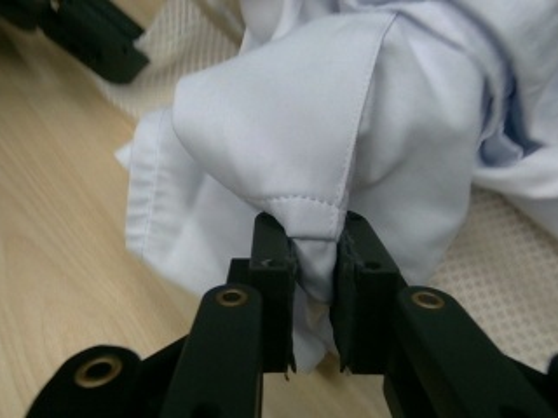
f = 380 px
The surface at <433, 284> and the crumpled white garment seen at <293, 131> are 3 inches apart.
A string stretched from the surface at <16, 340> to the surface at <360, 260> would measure 5 inches.
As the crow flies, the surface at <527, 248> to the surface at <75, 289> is 7 inches.
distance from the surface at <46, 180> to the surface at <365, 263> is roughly 6 inches
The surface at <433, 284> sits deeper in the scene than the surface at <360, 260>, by 2 inches.
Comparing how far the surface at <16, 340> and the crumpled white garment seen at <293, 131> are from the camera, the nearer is the crumpled white garment seen at <293, 131>.
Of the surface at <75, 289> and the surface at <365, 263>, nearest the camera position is the surface at <365, 263>.
